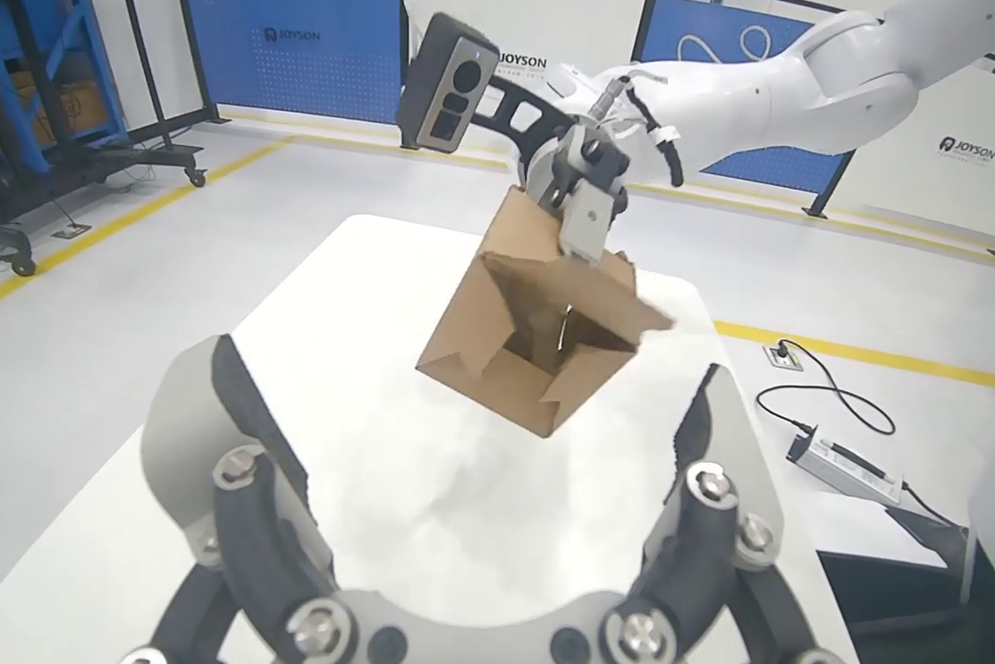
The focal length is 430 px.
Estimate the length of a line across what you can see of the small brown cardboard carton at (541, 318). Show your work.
Real size: about 7.8 cm
Edges: (464, 276), (623, 363)
Size in pixels = sqrt((623 - 464)^2 + (363 - 276)^2) = 181 px
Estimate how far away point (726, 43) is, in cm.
239.3
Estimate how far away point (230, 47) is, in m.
2.858
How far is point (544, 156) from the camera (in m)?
0.274
